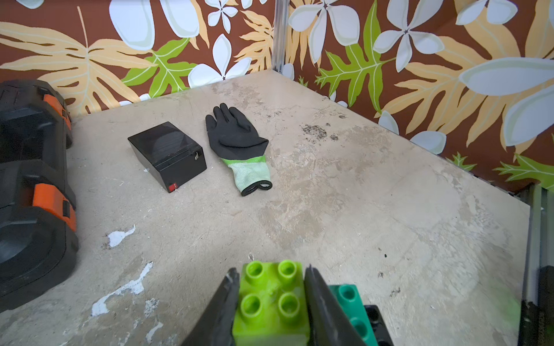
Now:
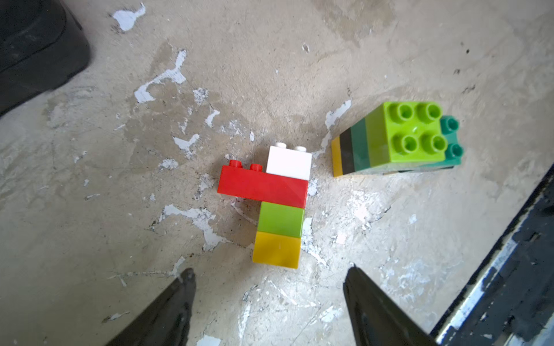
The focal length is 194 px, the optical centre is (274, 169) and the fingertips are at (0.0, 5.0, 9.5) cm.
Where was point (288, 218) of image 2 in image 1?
out of view
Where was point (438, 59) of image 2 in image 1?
[362, 264]
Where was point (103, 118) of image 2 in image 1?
[50, 334]
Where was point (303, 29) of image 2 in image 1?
[250, 241]
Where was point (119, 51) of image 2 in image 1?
[99, 264]
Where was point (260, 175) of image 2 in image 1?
out of view
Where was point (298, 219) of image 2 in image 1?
out of view
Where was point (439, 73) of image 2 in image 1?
[365, 277]
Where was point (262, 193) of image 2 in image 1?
out of view
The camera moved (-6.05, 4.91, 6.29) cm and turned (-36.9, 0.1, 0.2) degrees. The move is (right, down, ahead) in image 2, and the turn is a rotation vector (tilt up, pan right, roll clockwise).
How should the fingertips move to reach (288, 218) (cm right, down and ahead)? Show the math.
In image 1: out of view, so can't triangulate
Estimated depth ≈ 13.8 cm
Right of the camera ≈ 0.9 cm
Down from the camera ≈ 3.2 cm
From the fingertips = (right, down, depth) - fingertips = (0.9, 3.2, 13.8) - (0.0, 5.0, 9.5) = (0.9, -1.8, 4.3) cm
Would closing now pinch that exact spot? no
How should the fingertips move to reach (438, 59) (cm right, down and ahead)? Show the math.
In image 1: (362, 264)
Lens distortion: small
With the camera's turn undone = (362, 264) rotated by (36.9, -0.1, -0.2) degrees = (354, 132)
Parallax in x = 354 - 438 = -84 px
Pixels from centre = 354 - 274 = 80 px
Depth = (focal length · move right - pixels from centre · move ahead) / parallax = (194 · (-6.05) - 80 · 6.29) / (-84) = (-1173.7 - 503.2) / (-84) = -1676.9 / (-84) = 20.0 cm
Right of the camera ≈ 16.9 cm
Down from the camera ≈ -10.7 cm
From the fingertips = (right, down, depth) - fingertips = (16.9, -10.7, 20.0) - (0.0, 5.0, 9.5) = (16.9, -15.7, 10.5) cm
Would closing now pinch that exact spot? no
